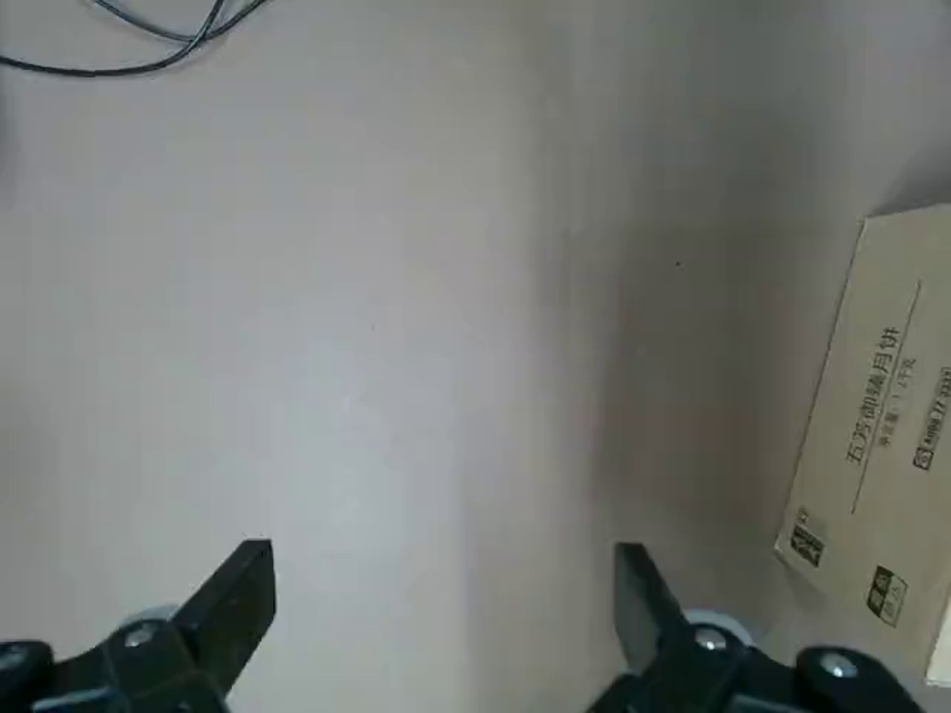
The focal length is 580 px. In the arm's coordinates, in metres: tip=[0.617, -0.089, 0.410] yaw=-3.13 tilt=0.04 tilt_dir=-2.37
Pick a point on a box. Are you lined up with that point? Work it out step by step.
Box: at (867, 520)
Going straight down, the gripper lands at: (464, 375)
Error right in the picture ≈ 0.325 m
Error up in the picture ≈ -0.105 m
Picture right, in the arm's axes = (cos(yaw), sin(yaw)) = (cos(-3.13), sin(-3.13)) = (-1.000, -0.012)
Picture up, in the arm's axes = (-sin(yaw), cos(yaw)) = (0.012, -1.000)
Move = error right × picture right + error up × picture up = 0.325 × (-1.000, -0.012) + (-0.105) × (0.012, -1.000) = (-0.326, 0.101) m
New position = tip + move = (0.617, -0.089) + (-0.326, 0.101) = (0.291, 0.012) m
Distance to move = √((-0.326)² + 0.101²) = 0.341 m
Lined up (within 0.02 m)? 0.341 ≥ 0.02, so no
